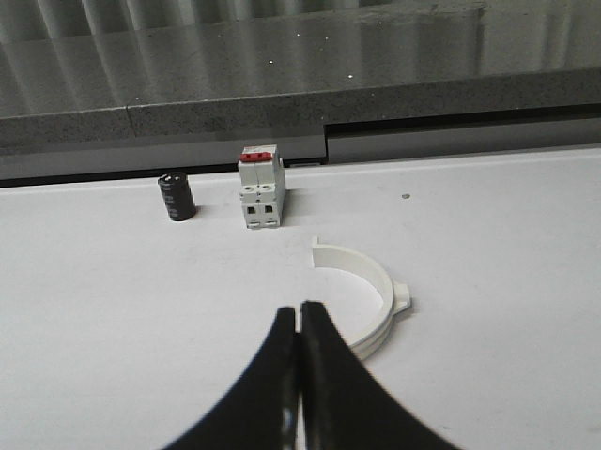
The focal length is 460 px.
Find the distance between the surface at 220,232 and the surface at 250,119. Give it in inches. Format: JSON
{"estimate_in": 6.0}
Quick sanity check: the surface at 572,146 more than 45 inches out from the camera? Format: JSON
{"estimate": false}
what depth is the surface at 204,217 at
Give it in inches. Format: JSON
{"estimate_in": 19.4}
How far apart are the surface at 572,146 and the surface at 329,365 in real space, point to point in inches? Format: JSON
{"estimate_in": 22.7}
